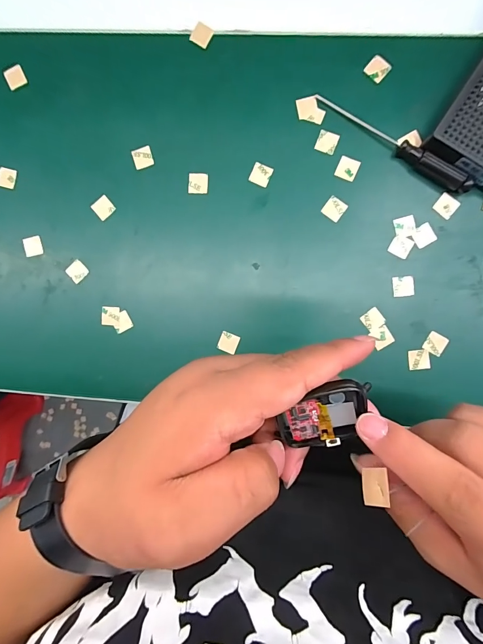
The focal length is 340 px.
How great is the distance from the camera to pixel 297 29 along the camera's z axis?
263 millimetres

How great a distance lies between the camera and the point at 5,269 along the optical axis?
0.293 meters

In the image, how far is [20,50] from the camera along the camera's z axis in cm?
27.8

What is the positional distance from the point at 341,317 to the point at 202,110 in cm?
19.8

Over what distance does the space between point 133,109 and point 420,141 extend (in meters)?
0.226

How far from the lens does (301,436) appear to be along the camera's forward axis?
0.174 meters

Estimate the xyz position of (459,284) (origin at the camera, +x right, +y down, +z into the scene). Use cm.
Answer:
(16.8, -2.9, 26.5)

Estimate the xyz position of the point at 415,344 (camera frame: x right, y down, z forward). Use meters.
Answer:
(0.137, 0.018, 0.270)

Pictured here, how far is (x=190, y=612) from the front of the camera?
17.2 cm

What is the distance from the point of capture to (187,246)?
0.923 ft

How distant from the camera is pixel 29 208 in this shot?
28.8 centimetres

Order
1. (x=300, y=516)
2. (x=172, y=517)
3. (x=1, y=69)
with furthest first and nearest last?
(x=1, y=69) > (x=300, y=516) > (x=172, y=517)

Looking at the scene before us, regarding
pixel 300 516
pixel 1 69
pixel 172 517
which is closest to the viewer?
pixel 172 517

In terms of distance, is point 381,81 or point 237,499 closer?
point 237,499

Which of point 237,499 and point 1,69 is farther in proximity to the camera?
point 1,69

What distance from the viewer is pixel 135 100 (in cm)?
27.6

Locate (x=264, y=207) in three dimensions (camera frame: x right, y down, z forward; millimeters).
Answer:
(18, -91, 274)

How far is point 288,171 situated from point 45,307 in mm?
230

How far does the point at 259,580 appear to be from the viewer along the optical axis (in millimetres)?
196

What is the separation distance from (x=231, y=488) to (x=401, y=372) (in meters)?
0.194

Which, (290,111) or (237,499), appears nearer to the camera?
(237,499)

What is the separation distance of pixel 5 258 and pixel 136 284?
0.117 meters

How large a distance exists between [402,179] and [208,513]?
0.866 feet
